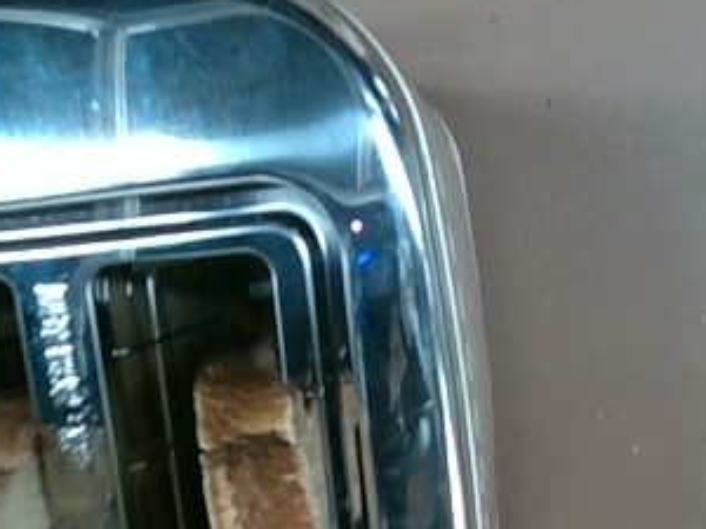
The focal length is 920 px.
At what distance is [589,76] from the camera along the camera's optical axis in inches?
13.33

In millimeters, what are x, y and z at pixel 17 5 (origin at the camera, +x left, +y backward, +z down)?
(62, -175, -48)

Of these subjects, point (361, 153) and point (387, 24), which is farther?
point (387, 24)

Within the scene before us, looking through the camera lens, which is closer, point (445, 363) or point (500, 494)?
point (445, 363)

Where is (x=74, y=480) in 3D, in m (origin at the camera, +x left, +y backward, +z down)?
(0.056, -0.179, 0.044)

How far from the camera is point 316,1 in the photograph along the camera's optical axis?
172 mm

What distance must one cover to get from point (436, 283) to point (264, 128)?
1.67 inches

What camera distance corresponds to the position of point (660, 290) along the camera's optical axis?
1.115ft

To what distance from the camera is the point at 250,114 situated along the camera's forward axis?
0.548 feet

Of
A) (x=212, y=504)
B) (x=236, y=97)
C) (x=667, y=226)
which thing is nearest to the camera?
(x=212, y=504)

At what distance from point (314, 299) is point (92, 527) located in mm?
66

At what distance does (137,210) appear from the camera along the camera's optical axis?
17.1 centimetres

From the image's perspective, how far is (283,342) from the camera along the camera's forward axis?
17.3cm

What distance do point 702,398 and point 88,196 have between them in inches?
10.04

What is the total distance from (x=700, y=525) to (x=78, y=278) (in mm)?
269

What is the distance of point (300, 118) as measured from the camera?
0.546 feet

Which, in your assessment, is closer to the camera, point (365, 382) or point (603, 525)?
point (365, 382)

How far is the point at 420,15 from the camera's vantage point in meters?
0.35

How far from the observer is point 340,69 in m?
0.17

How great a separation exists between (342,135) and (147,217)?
0.129ft

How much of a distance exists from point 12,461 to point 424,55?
0.747 ft

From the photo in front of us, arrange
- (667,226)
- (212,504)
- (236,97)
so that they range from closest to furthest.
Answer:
(212,504) < (236,97) < (667,226)

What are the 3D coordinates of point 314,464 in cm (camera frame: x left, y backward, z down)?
(0.7, -16.9, 3.8)
